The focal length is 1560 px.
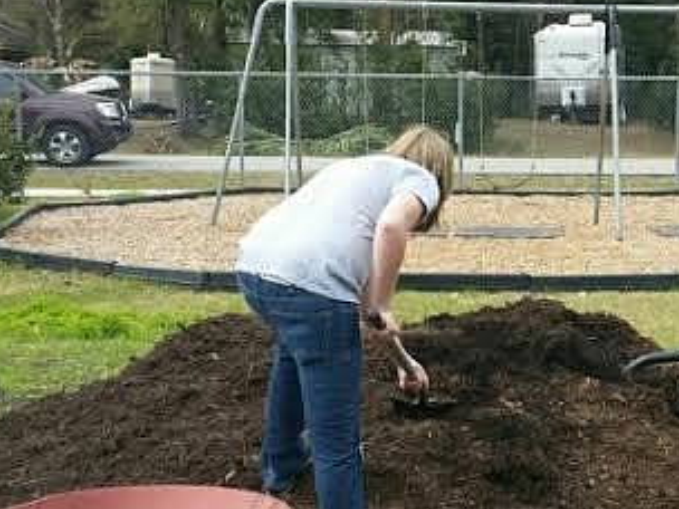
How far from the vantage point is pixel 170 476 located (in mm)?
5415

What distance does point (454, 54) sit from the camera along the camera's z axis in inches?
995

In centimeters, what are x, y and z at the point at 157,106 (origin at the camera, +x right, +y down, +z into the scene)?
(-312, -259, 2814)

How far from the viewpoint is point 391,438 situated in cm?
535

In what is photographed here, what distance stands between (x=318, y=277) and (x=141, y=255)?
916 cm

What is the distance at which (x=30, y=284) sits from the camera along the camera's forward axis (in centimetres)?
1209

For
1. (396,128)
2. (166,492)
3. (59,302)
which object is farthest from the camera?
(396,128)

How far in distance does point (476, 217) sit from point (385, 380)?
1064 cm

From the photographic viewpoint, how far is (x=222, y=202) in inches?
651

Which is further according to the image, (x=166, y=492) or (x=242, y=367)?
(x=242, y=367)

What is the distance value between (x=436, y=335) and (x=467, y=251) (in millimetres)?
7137

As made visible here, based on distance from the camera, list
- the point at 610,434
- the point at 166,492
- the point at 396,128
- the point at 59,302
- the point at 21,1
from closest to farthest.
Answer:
the point at 166,492, the point at 610,434, the point at 59,302, the point at 396,128, the point at 21,1

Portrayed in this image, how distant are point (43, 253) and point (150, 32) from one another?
20.8 metres

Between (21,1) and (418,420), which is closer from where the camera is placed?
(418,420)

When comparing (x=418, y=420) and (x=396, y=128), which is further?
(x=396, y=128)

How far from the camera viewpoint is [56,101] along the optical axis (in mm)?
24504

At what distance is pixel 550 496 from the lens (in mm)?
5108

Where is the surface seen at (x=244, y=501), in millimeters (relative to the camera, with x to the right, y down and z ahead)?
(-238, 630, 4037)

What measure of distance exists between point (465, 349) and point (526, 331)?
355mm

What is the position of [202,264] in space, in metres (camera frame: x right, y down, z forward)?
(-1.05, 0.08, 12.51)

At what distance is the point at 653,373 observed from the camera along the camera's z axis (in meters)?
6.07

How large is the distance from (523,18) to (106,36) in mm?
10346

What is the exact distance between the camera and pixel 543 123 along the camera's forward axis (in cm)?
2417
